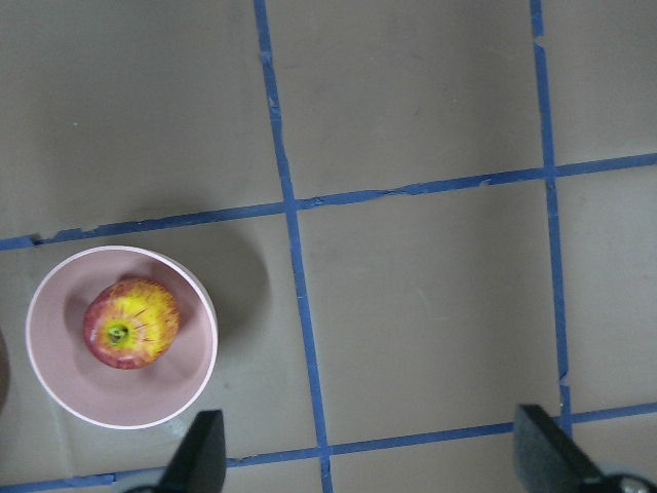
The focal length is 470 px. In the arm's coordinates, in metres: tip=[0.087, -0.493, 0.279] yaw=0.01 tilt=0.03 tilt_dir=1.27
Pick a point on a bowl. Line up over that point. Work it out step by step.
Bowl: pixel (110, 397)
Going straight down, the gripper lands at: (342, 289)
Offset right in the picture ≈ -0.201 m
Offset up in the picture ≈ -0.086 m
Picture right, in the arm's axes = (cos(yaw), sin(yaw)) = (cos(0.01), sin(0.01)) = (1.000, 0.010)
Picture up, in the arm's axes = (-sin(yaw), cos(yaw)) = (-0.010, 1.000)
Move = offset right · picture right + offset up · picture up = -0.201 · (1.000, 0.010) + (-0.086) · (-0.010, 1.000) = (-0.200, -0.088) m
New position = tip + move = (0.087, -0.493) + (-0.200, -0.088) = (-0.113, -0.581) m
Distance to move = √((-0.200)² + (-0.088)²) = 0.219 m
Lined up before moving (within 0.02 m)? 0.219 ≥ 0.02, so no
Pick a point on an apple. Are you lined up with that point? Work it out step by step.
Apple: pixel (133, 317)
Going straight down, the gripper lands at: (342, 289)
Offset right in the picture ≈ -0.164 m
Offset up in the picture ≈ -0.009 m
Picture right, in the arm's axes = (cos(yaw), sin(yaw)) = (cos(0.01), sin(0.01)) = (1.000, 0.010)
Picture up, in the arm's axes = (-sin(yaw), cos(yaw)) = (-0.010, 1.000)
Move = offset right · picture right + offset up · picture up = -0.164 · (1.000, 0.010) + (-0.009) · (-0.010, 1.000) = (-0.164, -0.011) m
New position = tip + move = (0.087, -0.493) + (-0.164, -0.011) = (-0.077, -0.504) m
Distance to move = √((-0.164)² + (-0.011)²) = 0.164 m
Lined up (within 0.02 m)? 0.164 ≥ 0.02, so no
